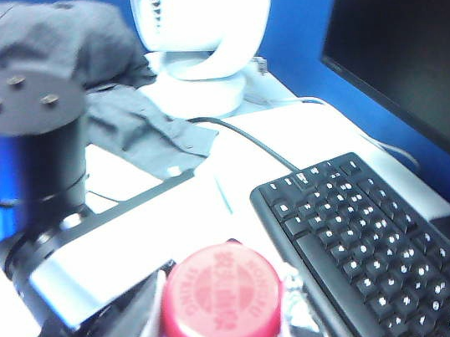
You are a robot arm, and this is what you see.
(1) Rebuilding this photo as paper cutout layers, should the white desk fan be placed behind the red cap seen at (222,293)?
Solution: yes
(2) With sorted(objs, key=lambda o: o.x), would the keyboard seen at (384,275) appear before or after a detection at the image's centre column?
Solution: after
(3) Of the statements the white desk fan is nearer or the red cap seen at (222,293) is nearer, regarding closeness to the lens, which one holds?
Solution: the red cap is nearer
